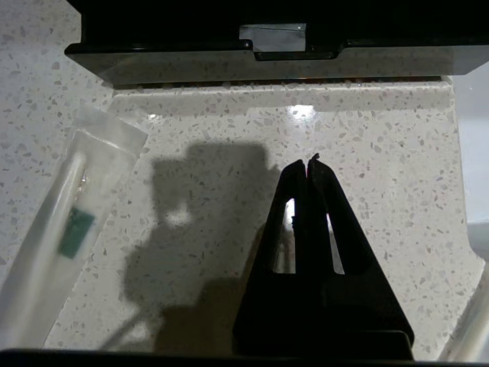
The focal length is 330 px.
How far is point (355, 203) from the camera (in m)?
0.206
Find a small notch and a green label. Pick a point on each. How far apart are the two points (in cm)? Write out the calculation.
Small notch: at (273, 37), depth ≈ 19.3 cm
Green label: at (76, 234), depth ≈ 19.7 cm
Difference across the image ≈ 16.5 cm
Depth difference = 19.7 − 19.3 = 0.4 cm
Total distance = √(difference across the image² + depth difference²) = √(16.5² + 0.4²) = 16.5 cm
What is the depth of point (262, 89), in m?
0.208
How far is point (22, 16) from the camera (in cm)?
20.3
